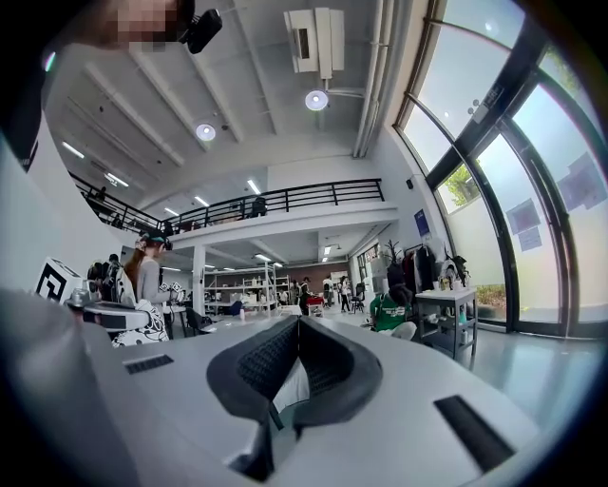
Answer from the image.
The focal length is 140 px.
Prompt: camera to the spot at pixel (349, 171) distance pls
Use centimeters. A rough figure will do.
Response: 387 cm

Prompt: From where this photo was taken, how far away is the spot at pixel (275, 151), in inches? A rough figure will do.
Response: 168 in

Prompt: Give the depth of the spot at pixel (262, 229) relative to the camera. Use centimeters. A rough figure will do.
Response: 339 cm

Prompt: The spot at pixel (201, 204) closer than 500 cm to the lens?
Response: No

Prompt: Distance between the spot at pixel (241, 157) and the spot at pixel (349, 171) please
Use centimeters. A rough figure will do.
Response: 365 cm

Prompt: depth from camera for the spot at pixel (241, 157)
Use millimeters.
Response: 4380 mm

